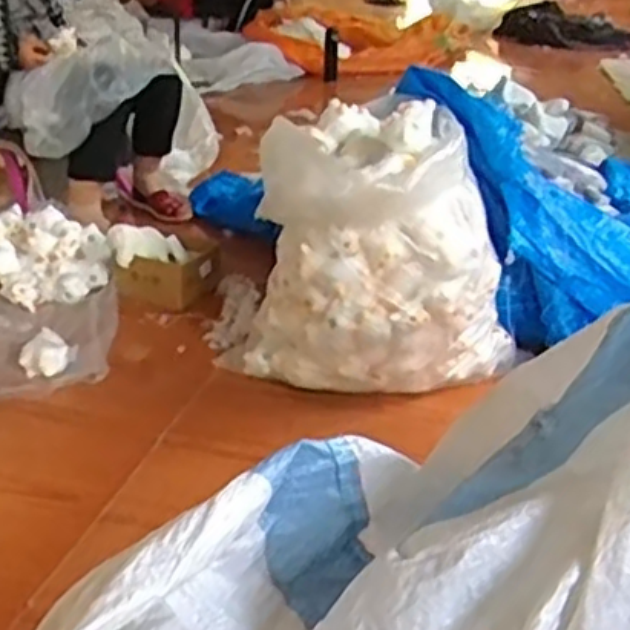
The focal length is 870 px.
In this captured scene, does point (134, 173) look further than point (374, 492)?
Yes

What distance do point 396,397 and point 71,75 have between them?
956mm

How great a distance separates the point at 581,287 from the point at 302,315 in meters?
0.508

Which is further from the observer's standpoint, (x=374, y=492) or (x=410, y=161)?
(x=410, y=161)

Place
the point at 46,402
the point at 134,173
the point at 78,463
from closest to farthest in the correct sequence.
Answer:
the point at 78,463 → the point at 46,402 → the point at 134,173

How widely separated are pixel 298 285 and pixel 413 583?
2.450ft

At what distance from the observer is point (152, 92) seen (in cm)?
202.5

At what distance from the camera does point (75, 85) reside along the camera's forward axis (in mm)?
1826

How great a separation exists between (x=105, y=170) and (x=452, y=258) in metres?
1.129

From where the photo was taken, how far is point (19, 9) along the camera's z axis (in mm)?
1963

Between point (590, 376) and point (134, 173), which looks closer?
point (590, 376)

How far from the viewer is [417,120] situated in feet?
4.683

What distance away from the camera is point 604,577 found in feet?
2.363

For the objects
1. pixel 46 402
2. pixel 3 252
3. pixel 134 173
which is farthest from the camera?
pixel 134 173

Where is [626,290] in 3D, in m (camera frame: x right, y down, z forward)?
(0.577, -0.045, 1.597)

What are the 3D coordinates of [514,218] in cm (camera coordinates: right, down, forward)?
(35.5, -17.2, 154.2)

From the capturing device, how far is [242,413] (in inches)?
58.00

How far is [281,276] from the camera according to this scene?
150.3 centimetres

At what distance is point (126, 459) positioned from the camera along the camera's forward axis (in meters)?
1.349

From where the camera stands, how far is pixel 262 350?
155.4cm

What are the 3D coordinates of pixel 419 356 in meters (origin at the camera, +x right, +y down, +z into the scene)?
(0.177, 0.070, 1.467)

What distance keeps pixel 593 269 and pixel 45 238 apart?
111.3 cm

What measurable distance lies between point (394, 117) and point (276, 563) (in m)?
0.770
